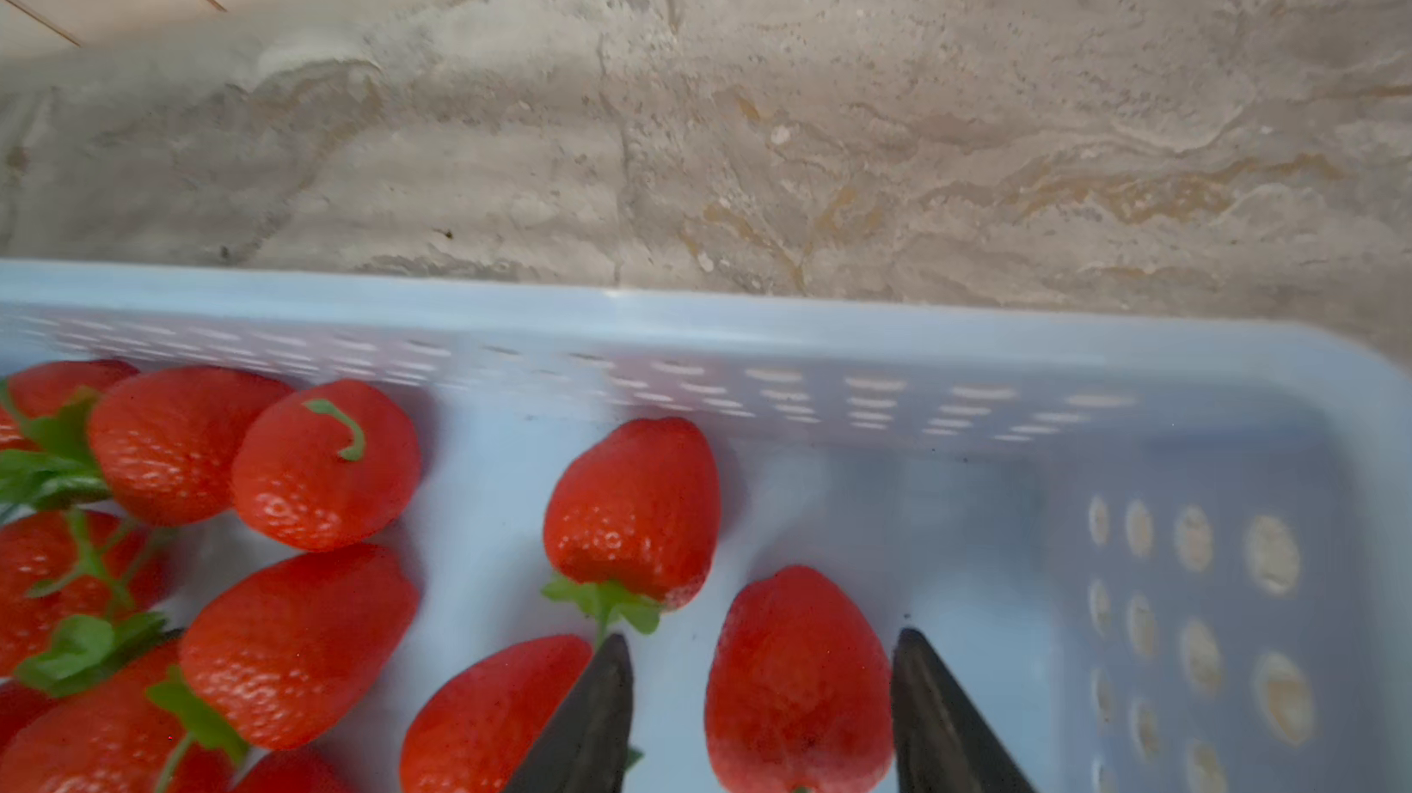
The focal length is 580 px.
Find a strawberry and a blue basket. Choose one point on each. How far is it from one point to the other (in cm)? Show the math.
Strawberry: pixel (798, 704), depth ≈ 10.6 cm
Blue basket: pixel (1182, 526), depth ≈ 9.0 cm
Gap in the image plane ≈ 6.9 cm
Depth gap = 10.6 − 9.0 = 1.6 cm
Distance = √(gap in the image plane² + depth gap²) = √(6.9² + 1.6²) = 7.1 cm
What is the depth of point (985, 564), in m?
0.136
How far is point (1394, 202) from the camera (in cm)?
13.8
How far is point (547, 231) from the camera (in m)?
0.178
